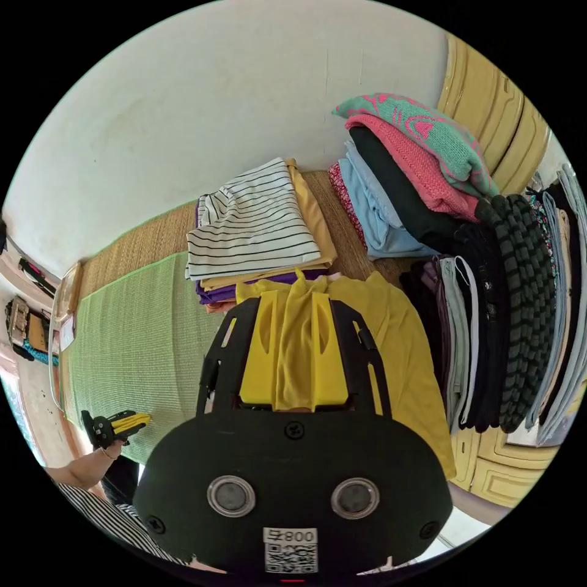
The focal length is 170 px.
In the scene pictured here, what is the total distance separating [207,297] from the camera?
30.2 centimetres
